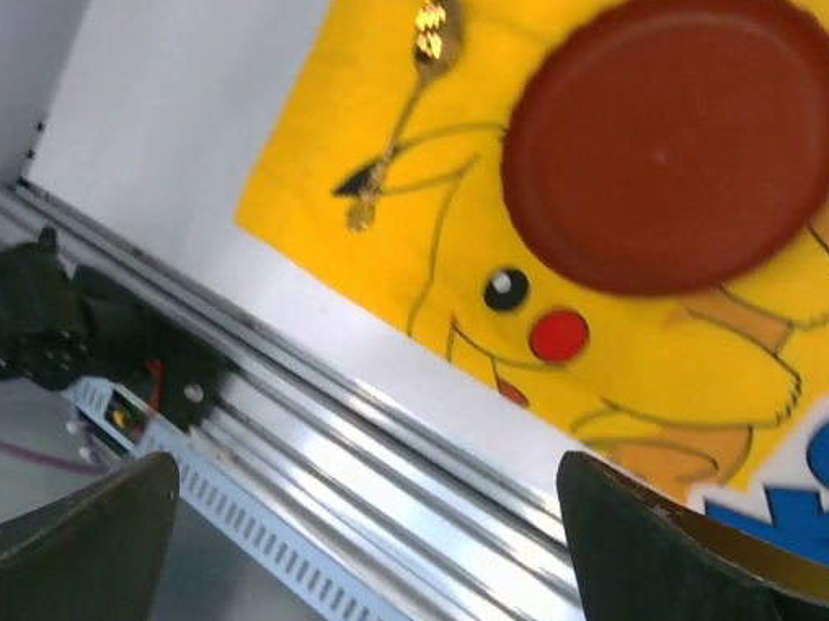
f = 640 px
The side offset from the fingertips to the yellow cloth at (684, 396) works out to 7 inches right.
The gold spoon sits 14 inches from the gripper's fingertips.
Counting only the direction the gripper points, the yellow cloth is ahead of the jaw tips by 5 inches.
